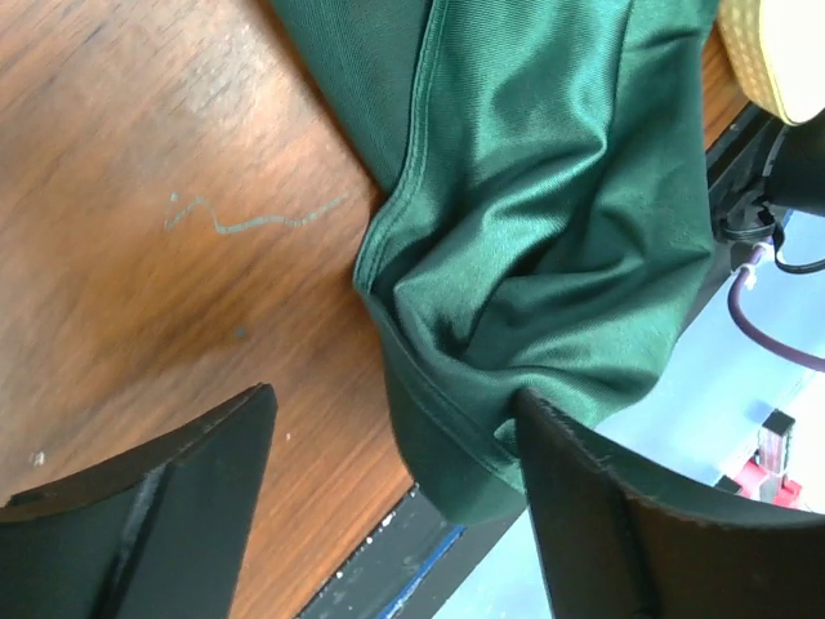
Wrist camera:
Side of the green cloth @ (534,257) with respect to the end effector: left or right?
right
How far does the green cloth lie from the point of view of this shot (m)?
0.196 m
